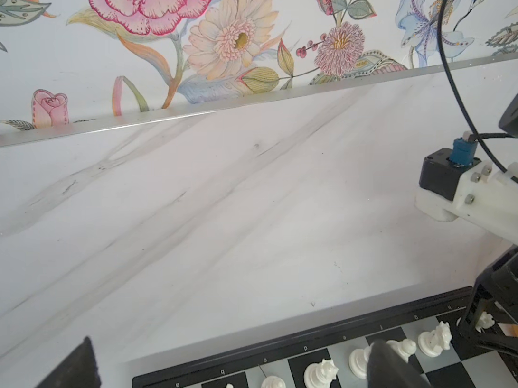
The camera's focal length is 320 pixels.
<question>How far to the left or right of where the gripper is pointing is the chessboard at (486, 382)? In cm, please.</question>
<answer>Right: 20.7 cm</answer>
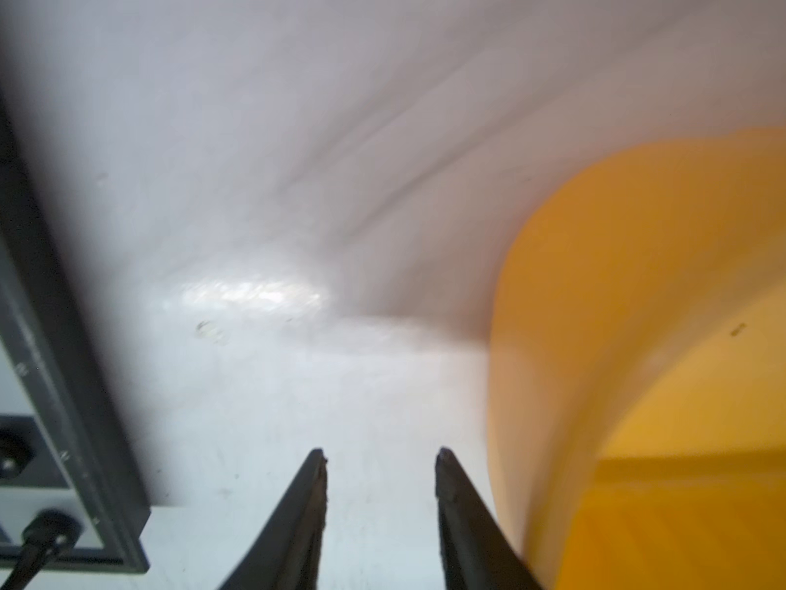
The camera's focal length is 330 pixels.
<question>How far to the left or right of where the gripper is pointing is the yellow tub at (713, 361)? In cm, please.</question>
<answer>Right: 12.3 cm</answer>
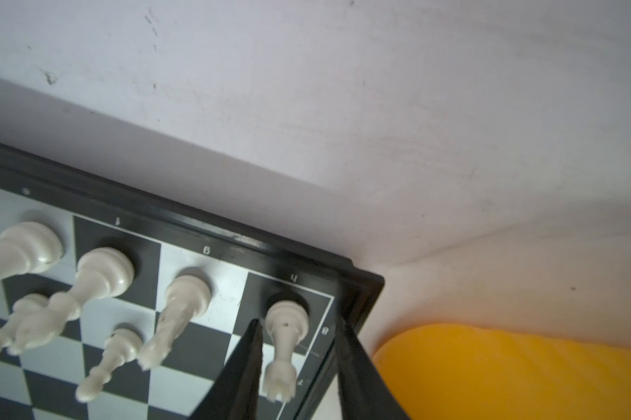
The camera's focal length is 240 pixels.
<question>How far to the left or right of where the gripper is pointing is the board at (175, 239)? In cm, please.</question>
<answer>Left: 4.6 cm</answer>
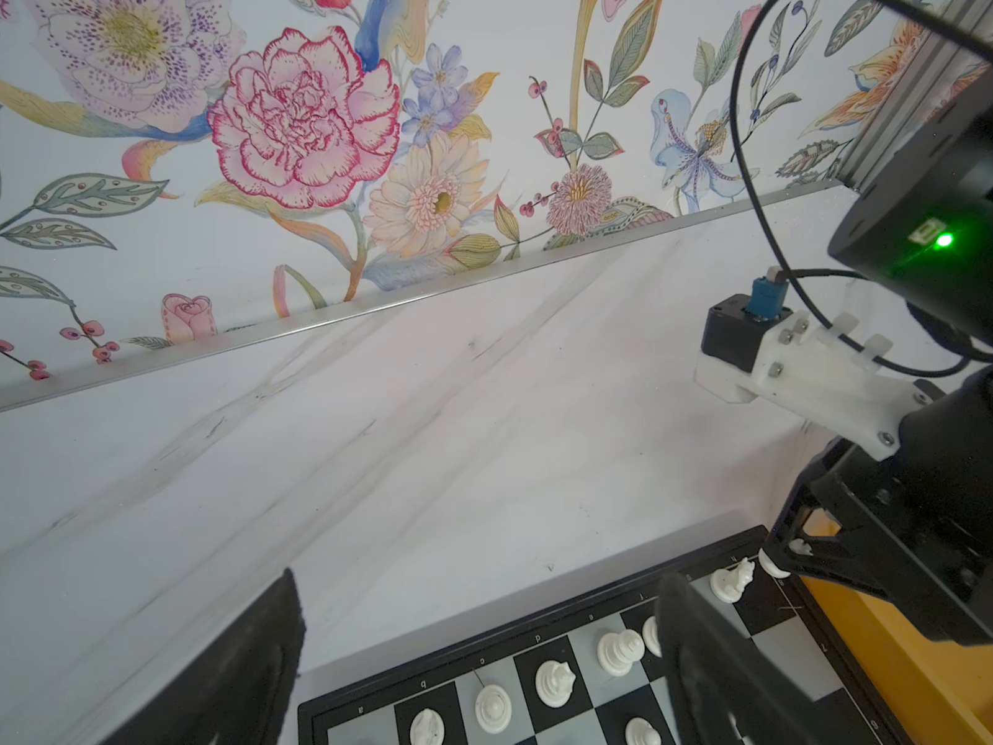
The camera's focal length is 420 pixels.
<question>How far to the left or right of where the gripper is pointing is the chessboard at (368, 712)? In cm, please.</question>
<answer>Left: 6.0 cm</answer>
